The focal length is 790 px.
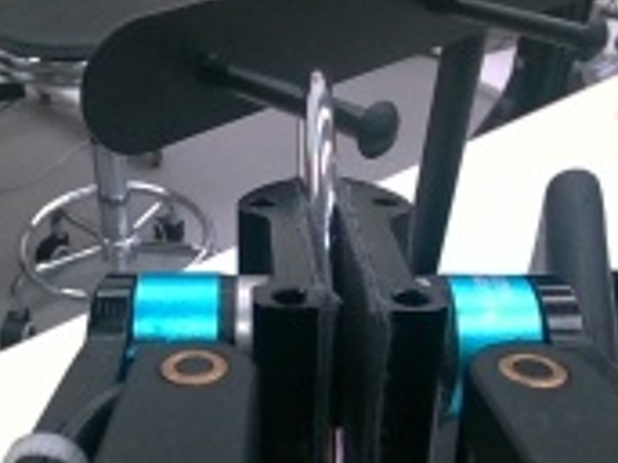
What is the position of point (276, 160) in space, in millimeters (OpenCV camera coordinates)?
(-76, -156, 1750)

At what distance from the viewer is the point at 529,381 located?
0.07 m

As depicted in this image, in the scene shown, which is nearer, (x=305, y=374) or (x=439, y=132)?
(x=305, y=374)

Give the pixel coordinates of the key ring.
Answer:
(316, 164)

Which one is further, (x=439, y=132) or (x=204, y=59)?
(x=439, y=132)

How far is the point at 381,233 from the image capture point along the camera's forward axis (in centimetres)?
9.9

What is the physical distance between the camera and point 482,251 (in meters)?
0.42

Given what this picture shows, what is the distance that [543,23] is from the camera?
0.16m

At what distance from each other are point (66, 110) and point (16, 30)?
38.03 inches

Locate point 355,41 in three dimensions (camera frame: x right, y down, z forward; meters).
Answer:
(0.010, -0.040, 0.169)

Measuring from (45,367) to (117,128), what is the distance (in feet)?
0.82

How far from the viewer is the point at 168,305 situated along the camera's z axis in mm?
89

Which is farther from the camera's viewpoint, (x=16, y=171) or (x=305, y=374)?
(x=16, y=171)

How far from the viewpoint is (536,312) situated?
0.287 ft

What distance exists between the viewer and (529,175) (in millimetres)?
492

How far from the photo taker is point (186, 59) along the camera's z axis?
13.8 centimetres

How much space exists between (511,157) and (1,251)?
117.7 centimetres

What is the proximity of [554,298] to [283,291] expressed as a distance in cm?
3.0
